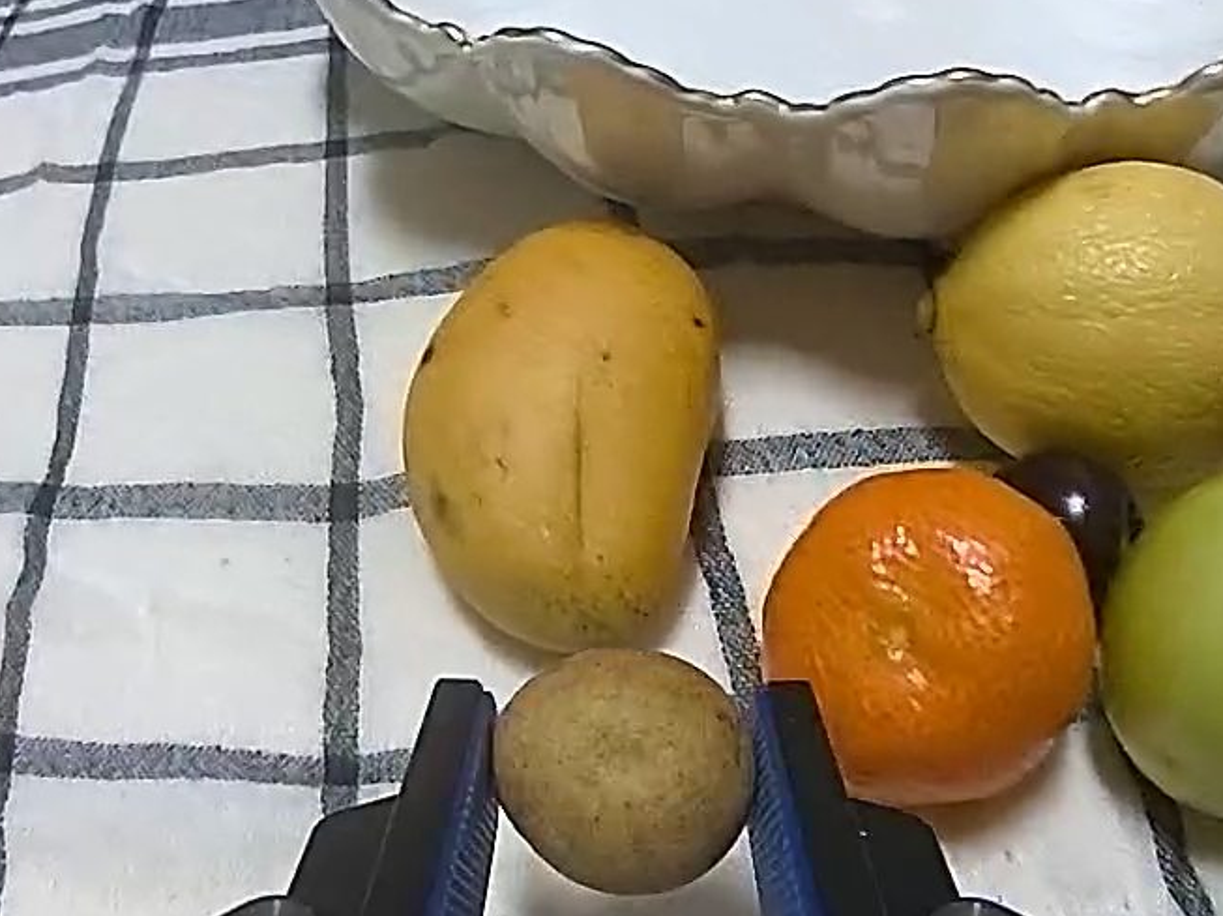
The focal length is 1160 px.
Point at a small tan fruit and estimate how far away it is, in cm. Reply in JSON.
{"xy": [620, 772], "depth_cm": 10.4}
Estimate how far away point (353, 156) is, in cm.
26.7
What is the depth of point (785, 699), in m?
0.112
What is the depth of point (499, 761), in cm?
11.0
